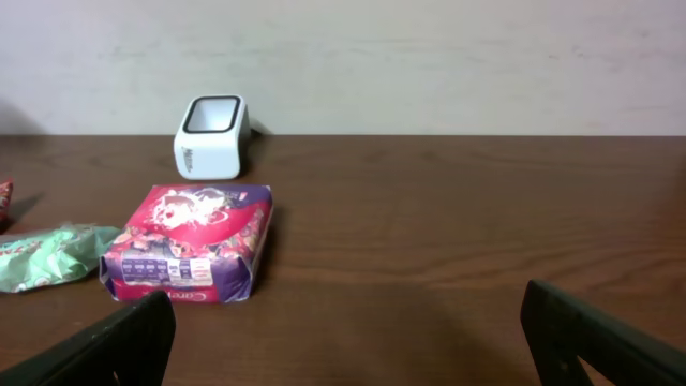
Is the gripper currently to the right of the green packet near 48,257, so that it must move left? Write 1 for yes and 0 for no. 1
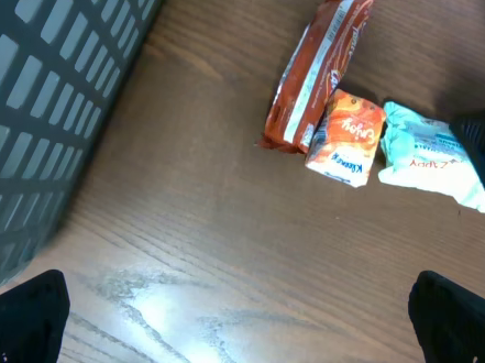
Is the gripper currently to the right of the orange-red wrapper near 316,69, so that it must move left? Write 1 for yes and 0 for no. 0
